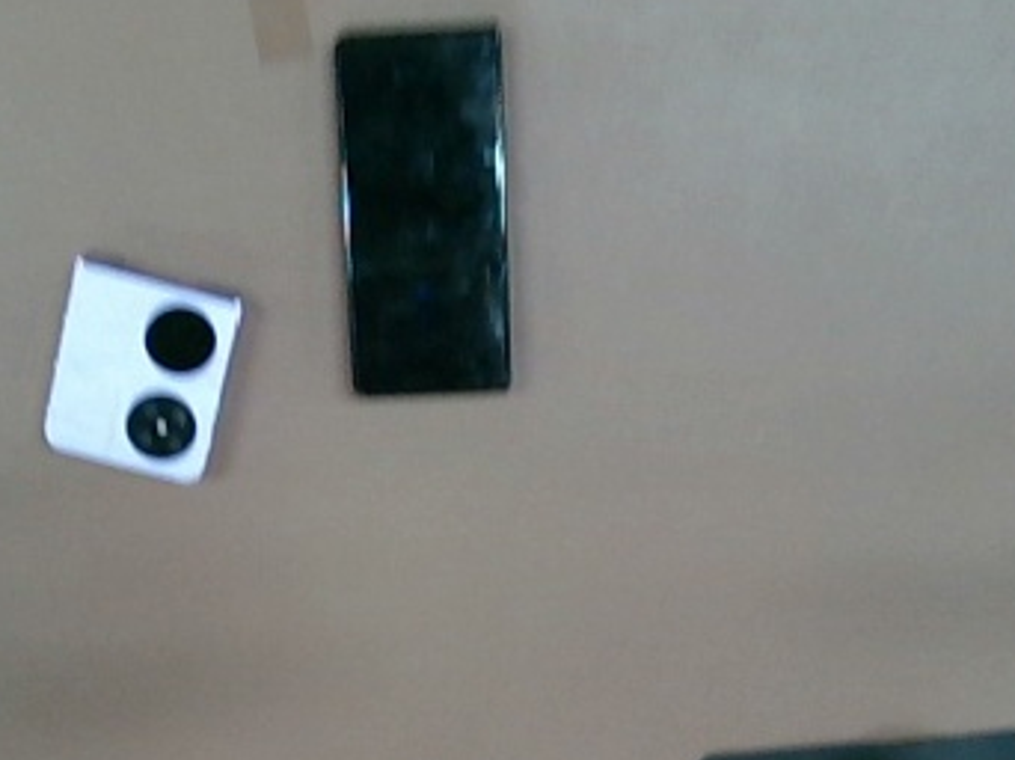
the small dark phone seen at (416, 93) size along longest axis: 152 millimeters
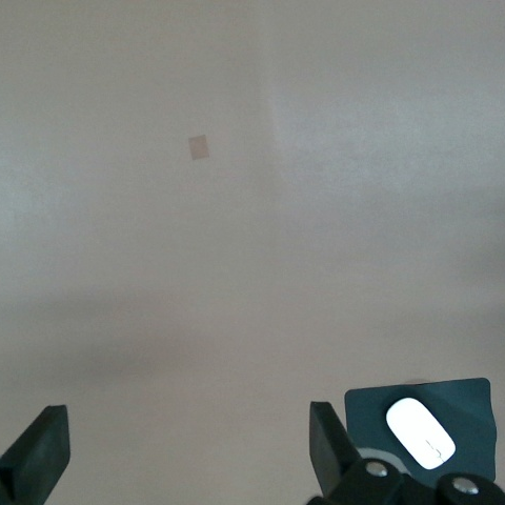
the mouse seen at (418, 430) size along longest axis: 105 millimeters
